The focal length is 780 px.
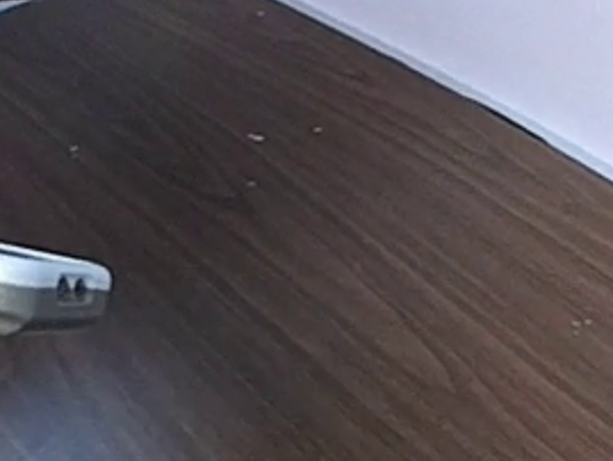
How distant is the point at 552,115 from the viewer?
62.2 centimetres

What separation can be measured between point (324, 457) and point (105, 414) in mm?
119

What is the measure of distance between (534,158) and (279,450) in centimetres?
32.1

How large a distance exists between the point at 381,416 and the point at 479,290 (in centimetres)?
11.6

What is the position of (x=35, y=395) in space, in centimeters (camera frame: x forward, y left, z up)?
(40.3, 14.9, -9.2)

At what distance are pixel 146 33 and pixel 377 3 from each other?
0.222 meters

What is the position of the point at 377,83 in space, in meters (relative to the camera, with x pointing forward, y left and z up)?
(0.656, -0.061, 0.126)

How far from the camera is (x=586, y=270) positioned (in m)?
0.496

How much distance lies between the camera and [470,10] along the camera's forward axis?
640 millimetres

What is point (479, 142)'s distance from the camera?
0.597m

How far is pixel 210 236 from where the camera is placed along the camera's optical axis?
0.506 meters

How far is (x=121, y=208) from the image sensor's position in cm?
52.2

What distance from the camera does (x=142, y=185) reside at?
54.1cm

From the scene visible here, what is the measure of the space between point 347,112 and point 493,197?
14.4cm

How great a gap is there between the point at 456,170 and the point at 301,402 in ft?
0.779

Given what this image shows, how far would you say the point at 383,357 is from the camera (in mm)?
437

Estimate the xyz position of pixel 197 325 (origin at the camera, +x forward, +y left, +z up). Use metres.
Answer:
(0.449, 0.064, -0.056)

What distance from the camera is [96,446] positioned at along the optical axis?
0.383 m
